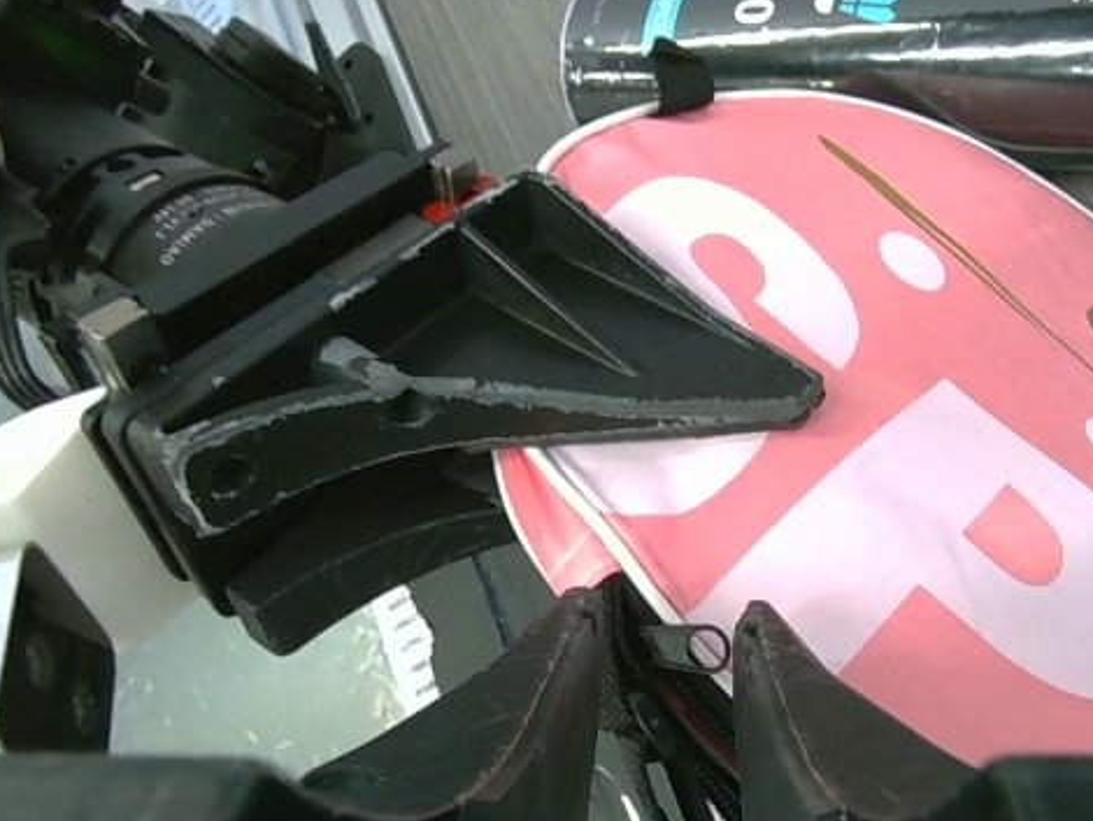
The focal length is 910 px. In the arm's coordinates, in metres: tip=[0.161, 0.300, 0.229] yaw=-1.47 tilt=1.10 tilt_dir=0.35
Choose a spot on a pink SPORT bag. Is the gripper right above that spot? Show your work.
Pink SPORT bag: pixel (1056, 524)
Going straight down, the gripper lands at: (684, 618)
Error right in the picture ≈ 0.057 m
Error up in the picture ≈ 0.021 m
Picture right, in the arm's axes = (cos(yaw), sin(yaw)) = (cos(-1.47), sin(-1.47)) = (0.101, -0.995)
Picture up, in the arm's axes = (-sin(yaw), cos(yaw)) = (0.995, 0.101)
Move = error right · picture right + error up · picture up = 0.057 · (0.101, -0.995) + 0.021 · (0.995, 0.101) = (0.027, -0.055) m
New position = tip + move = (0.161, 0.300) + (0.027, -0.055) = (0.188, 0.245) m
Length of the move = √(0.027² + (-0.055)²) = 0.061 m
Lined up (within 0.02 m)? 0.061 ≥ 0.02, so no
